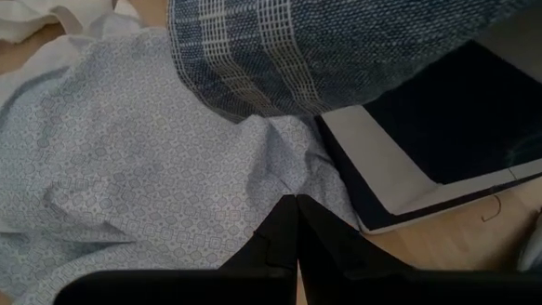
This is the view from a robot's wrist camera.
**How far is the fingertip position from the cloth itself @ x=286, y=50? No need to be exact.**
~6 cm.

